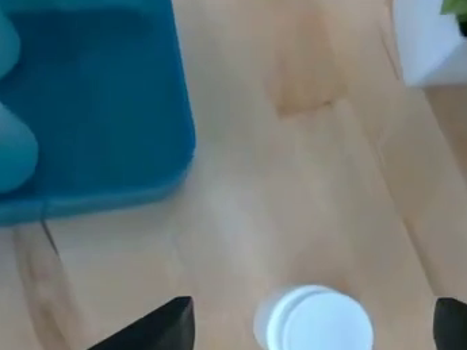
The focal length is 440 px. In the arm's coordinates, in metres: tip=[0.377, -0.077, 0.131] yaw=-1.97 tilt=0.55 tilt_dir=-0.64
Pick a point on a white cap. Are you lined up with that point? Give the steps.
White cap: pixel (317, 339)
Spot straight below the gripper: (282, 318)
Offset right in the picture ~ 0.013 m
Offset up in the picture ~ -0.008 m
Picture right, in the arm's axes = (cos(yaw), sin(yaw)) = (cos(-1.97), sin(-1.97)) = (-0.389, -0.921)
Picture up, in the arm's axes = (-sin(yaw), cos(yaw)) = (0.921, -0.389)
Move = offset right * picture right + offset up * picture up = 0.013 * (-0.389, -0.921) + (-0.008) * (0.921, -0.389) = (-0.012, -0.009) m
Target = tip + move = (0.377, -0.077) + (-0.012, -0.009) = (0.365, -0.086) m
Distance to move = sqrt((-0.012)**2 + (-0.009)**2) = 0.015 m
Lined up (within 0.02 m)? 0.015 < 0.02, so yes
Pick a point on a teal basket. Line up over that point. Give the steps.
Teal basket: pixel (94, 87)
Spot straight below the gripper: (282, 318)
Offset right in the picture ~ -0.090 m
Offset up in the picture ~ 0.119 m
Picture right, in the arm's axes = (cos(yaw), sin(yaw)) = (cos(-1.97), sin(-1.97)) = (-0.389, -0.921)
Picture up, in the arm's axes = (-sin(yaw), cos(yaw)) = (0.921, -0.389)
Move = offset right * picture right + offset up * picture up = -0.090 * (-0.389, -0.921) + 0.119 * (0.921, -0.389) = (0.145, 0.037) m
Target = tip + move = (0.377, -0.077) + (0.145, 0.037) = (0.522, -0.040) m
Distance to move = sqrt(0.145**2 + 0.037**2) = 0.150 m
Lined up before the move (within 0.02 m)? 0.150 >= 0.02, so no
